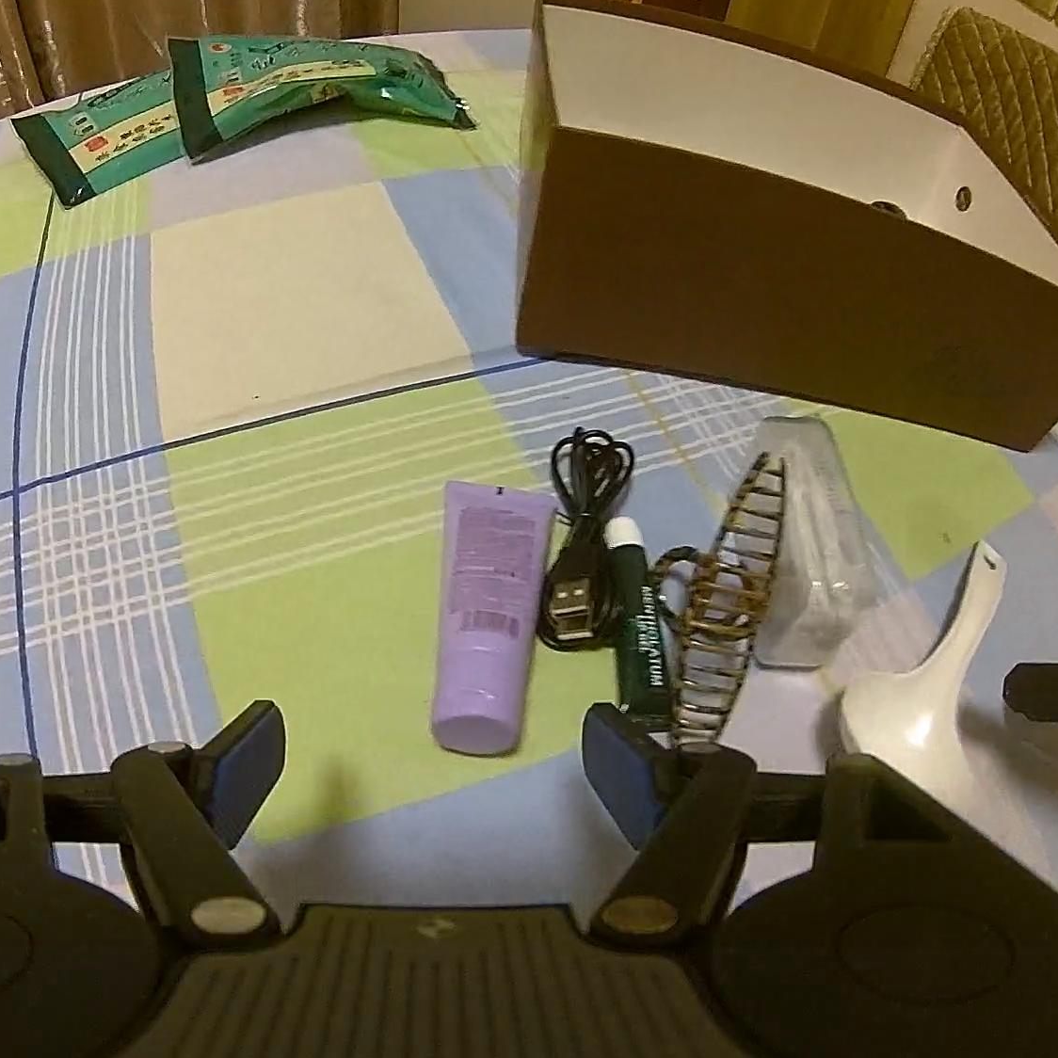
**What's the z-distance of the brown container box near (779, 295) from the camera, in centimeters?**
That's 26.9 centimeters.

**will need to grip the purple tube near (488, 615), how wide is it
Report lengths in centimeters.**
Best guess: 3.2 centimeters.

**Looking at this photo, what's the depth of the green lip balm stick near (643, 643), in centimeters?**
Around 23.7 centimeters.

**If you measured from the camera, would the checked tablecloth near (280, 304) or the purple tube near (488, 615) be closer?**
The closer one is the purple tube.

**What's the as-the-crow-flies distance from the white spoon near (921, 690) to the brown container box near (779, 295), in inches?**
Around 7.0 inches.

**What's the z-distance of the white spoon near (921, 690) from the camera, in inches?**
8.8 inches, roughly.

